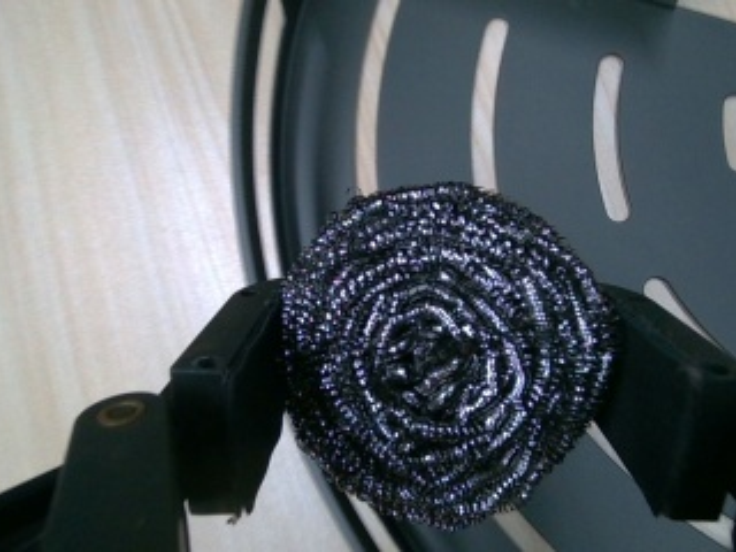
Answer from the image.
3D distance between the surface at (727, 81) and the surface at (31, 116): 25.3cm
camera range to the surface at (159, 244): 18.5cm
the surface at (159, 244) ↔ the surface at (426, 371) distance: 14.7cm
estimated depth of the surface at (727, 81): 15.8cm
